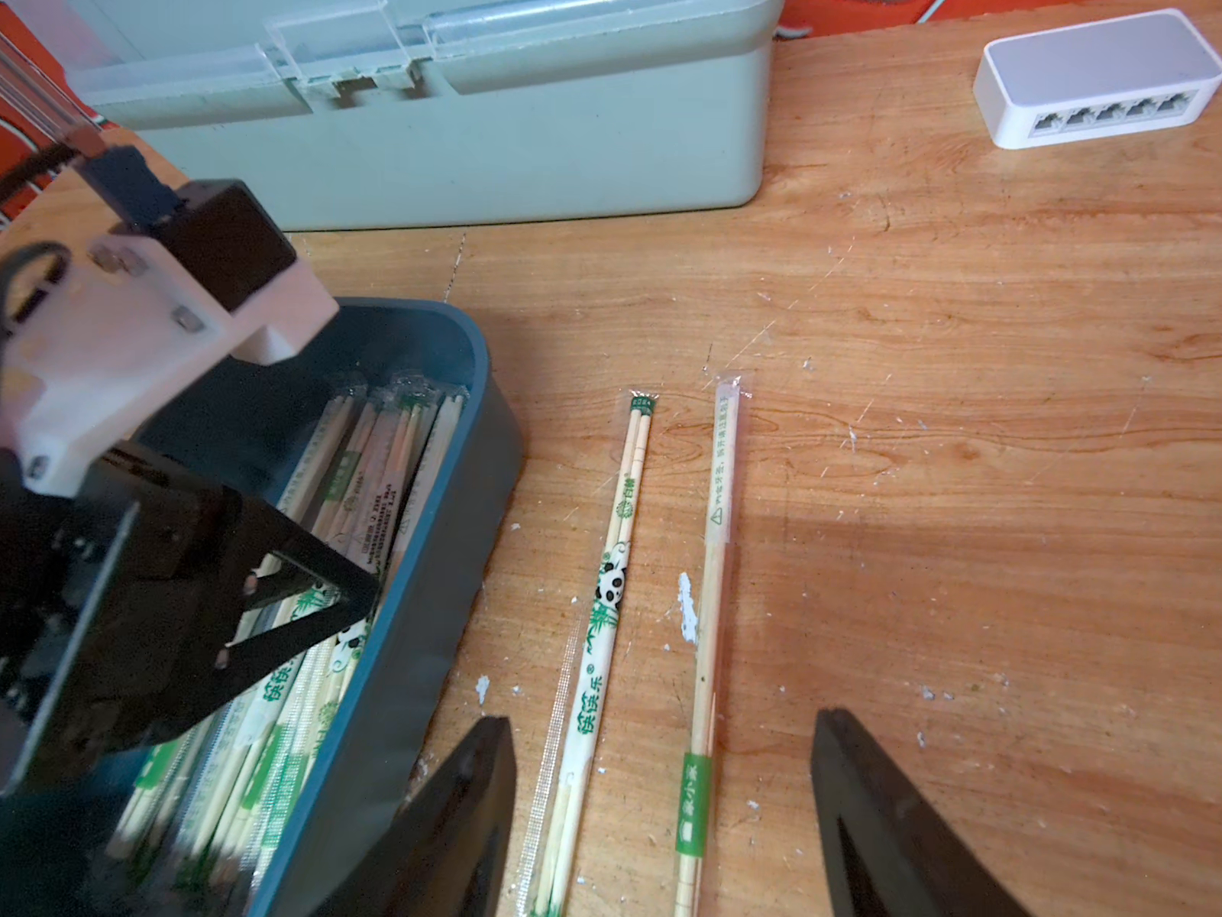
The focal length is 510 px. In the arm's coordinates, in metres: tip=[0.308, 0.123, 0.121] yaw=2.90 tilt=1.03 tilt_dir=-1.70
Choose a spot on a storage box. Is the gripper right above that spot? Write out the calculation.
Storage box: at (385, 112)
Going straight down, the gripper lands at: (719, 763)
Offset right in the picture ≈ -0.162 m
Offset up in the picture ≈ 0.292 m
Picture right, in the arm's axes = (cos(yaw), sin(yaw)) = (cos(2.90), sin(2.90)) = (-0.971, 0.239)
Picture up, in the arm's axes = (-sin(yaw), cos(yaw)) = (-0.239, -0.971)
Move = offset right × picture right + offset up × picture up = -0.162 × (-0.971, 0.239) + 0.292 × (-0.239, -0.971) = (0.088, -0.322) m
New position = tip + move = (0.308, 0.123) + (0.088, -0.322) = (0.396, -0.199) m
Distance to move = √(0.088² + (-0.322)²) = 0.334 m
Lined up (within 0.02 m)? 0.334 ≥ 0.02, so no
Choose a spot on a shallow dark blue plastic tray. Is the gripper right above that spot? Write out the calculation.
Shallow dark blue plastic tray: at (232, 428)
Going straight down, the gripper lands at: (719, 763)
Offset right in the picture ≈ -0.238 m
Offset up in the picture ≈ 0.137 m
Picture right, in the arm's axes = (cos(yaw), sin(yaw)) = (cos(2.90), sin(2.90)) = (-0.971, 0.239)
Picture up, in the arm's axes = (-sin(yaw), cos(yaw)) = (-0.239, -0.971)
Move = offset right × picture right + offset up × picture up = -0.238 × (-0.971, 0.239) + 0.137 × (-0.239, -0.971) = (0.198, -0.190) m
New position = tip + move = (0.308, 0.123) + (0.198, -0.190) = (0.506, -0.067) m
Distance to move = √(0.198² + (-0.190)²) = 0.274 m
Lined up (within 0.02 m)? 0.274 ≥ 0.02, so no
